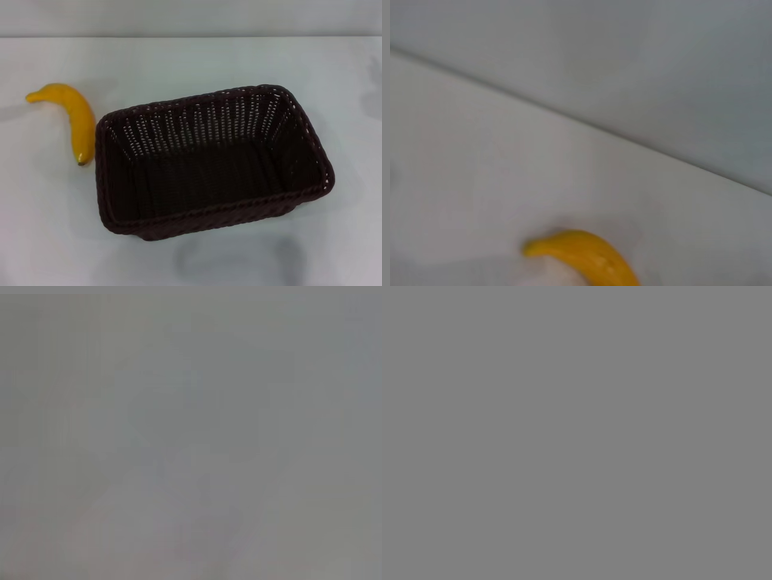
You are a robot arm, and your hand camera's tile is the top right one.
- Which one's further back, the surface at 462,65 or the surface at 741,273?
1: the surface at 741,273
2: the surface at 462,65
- 1: the surface at 741,273
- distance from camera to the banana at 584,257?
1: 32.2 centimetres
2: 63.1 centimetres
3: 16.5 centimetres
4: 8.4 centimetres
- 1: 32.2 centimetres
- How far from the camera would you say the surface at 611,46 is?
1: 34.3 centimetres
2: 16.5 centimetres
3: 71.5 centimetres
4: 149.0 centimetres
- 1: 34.3 centimetres
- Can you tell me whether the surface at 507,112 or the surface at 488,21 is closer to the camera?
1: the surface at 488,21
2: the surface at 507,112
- 1: the surface at 488,21
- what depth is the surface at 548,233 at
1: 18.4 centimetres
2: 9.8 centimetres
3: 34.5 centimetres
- 3: 34.5 centimetres
